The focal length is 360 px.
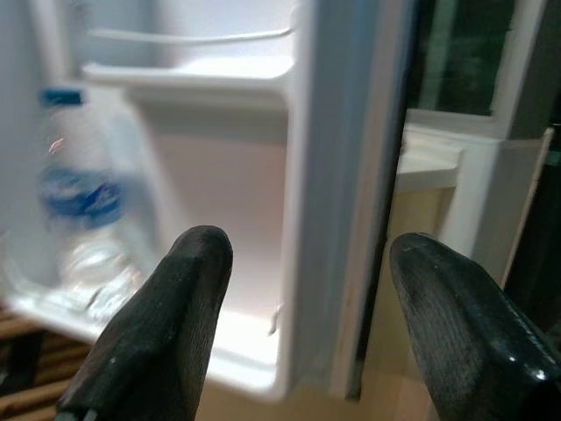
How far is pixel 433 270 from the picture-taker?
0.08 metres

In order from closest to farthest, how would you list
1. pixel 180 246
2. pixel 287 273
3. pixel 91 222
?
pixel 180 246 → pixel 287 273 → pixel 91 222

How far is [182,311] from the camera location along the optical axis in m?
0.06

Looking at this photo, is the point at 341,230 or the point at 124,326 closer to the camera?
the point at 124,326

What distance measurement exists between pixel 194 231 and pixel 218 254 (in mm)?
10

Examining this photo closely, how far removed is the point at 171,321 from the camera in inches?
2.41

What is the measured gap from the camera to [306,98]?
19.1 cm

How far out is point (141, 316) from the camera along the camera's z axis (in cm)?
6.2

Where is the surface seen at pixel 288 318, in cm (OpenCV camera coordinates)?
(0.4, 7.4, 24.0)

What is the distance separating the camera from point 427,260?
0.273 ft

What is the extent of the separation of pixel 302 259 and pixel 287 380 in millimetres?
97

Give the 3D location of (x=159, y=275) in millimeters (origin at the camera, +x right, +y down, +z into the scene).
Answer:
(-25, 13, 72)

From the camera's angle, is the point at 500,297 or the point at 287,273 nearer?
the point at 500,297

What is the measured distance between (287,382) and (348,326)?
60mm

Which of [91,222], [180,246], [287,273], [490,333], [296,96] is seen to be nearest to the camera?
[490,333]

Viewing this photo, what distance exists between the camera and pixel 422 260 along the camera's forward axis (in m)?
0.09

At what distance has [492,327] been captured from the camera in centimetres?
6.1

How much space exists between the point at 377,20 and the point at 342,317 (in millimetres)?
200

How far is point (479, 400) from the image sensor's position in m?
0.06

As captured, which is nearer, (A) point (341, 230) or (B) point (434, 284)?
(B) point (434, 284)

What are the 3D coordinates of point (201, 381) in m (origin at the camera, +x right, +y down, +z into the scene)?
(-0.018, 0.037, 0.077)

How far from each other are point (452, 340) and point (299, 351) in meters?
0.20

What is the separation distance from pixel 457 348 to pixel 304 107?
0.496 feet
